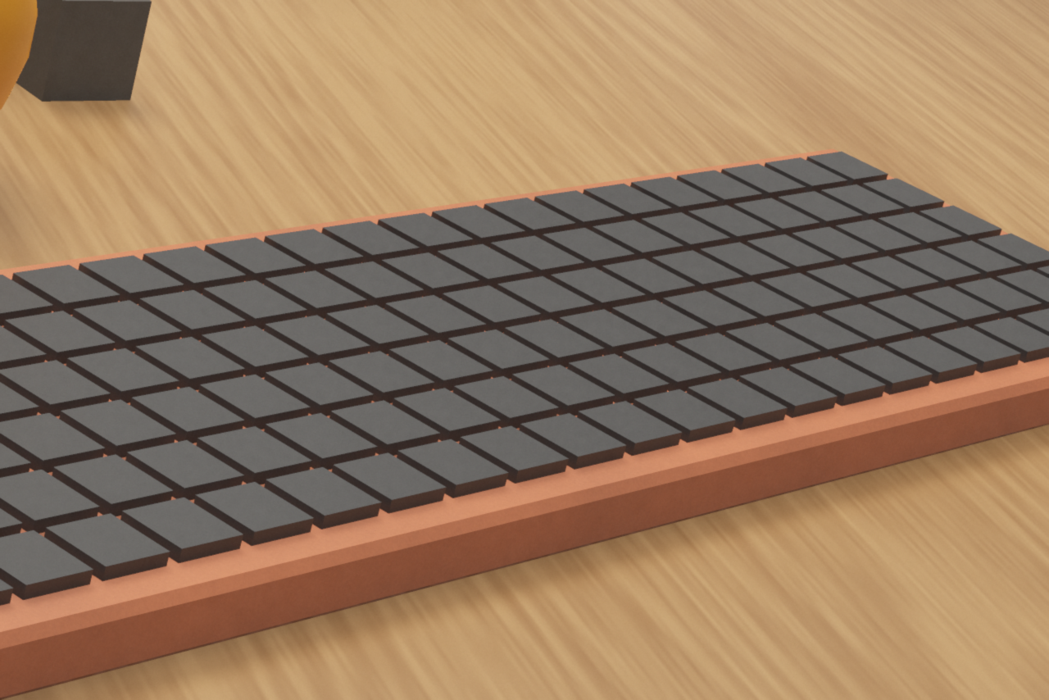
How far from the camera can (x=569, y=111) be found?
1040 millimetres

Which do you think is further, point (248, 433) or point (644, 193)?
point (644, 193)

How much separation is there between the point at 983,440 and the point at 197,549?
0.841 ft

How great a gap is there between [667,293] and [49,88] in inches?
6.89

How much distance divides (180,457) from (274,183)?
0.220 m

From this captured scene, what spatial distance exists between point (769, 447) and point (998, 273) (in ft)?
0.537

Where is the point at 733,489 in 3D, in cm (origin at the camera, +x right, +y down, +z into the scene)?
(4.5, 3.0, 79.5)

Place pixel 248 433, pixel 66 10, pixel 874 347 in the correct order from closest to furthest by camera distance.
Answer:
pixel 248 433
pixel 874 347
pixel 66 10

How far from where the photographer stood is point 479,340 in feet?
2.653

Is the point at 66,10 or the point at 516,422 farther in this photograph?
the point at 66,10

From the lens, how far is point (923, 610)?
77.5cm

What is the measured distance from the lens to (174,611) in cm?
66.5

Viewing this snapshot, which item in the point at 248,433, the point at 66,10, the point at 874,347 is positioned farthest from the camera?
the point at 66,10

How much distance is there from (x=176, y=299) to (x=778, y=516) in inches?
5.40

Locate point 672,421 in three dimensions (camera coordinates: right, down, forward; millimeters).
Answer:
(31, 15, 793)

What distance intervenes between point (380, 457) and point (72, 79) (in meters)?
0.239

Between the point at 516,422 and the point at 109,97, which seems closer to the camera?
the point at 516,422

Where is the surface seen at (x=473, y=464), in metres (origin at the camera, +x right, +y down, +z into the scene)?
(-0.010, 0.023, 0.744)

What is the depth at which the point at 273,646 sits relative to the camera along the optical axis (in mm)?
686

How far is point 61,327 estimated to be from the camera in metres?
0.758

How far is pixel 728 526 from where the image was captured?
0.791 meters

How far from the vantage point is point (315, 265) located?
0.828 meters

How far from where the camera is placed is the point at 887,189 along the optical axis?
985 millimetres
